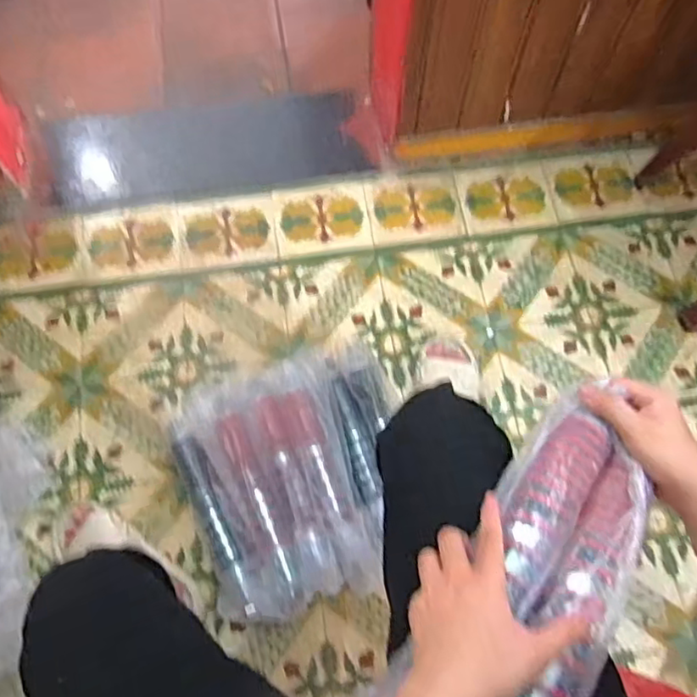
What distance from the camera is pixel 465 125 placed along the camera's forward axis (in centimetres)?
127.2

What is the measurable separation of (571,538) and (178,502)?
76.6 cm

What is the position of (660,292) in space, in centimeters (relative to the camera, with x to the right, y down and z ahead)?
(62.4, -11.3, 125.3)

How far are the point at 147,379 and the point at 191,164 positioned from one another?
51.6 centimetres

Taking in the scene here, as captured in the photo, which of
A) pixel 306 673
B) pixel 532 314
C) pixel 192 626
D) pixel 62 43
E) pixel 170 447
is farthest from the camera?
pixel 62 43

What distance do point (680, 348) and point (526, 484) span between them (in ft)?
2.740

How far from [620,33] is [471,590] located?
104.8 cm

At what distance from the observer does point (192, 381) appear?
1.191 metres

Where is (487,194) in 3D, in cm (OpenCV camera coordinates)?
(30.1, -33.2, 134.9)

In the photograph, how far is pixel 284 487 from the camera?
1.017 metres

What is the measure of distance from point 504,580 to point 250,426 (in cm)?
64.4

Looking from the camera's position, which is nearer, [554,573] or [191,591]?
[554,573]

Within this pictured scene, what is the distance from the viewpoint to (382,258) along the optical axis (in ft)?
4.254

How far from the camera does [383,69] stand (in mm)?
1252

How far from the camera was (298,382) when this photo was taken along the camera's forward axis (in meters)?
1.060

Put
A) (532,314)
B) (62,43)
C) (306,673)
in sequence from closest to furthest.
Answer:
(306,673) → (532,314) → (62,43)

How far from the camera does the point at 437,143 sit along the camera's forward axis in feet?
4.442

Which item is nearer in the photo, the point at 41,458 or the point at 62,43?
the point at 41,458

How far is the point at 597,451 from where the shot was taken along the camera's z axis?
0.538m

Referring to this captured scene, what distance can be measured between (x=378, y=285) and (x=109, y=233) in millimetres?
565

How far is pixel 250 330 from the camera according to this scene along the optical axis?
122.1cm

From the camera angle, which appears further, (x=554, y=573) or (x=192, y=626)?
(x=192, y=626)

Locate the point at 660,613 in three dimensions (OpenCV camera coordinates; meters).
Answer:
(0.508, 0.430, 1.016)
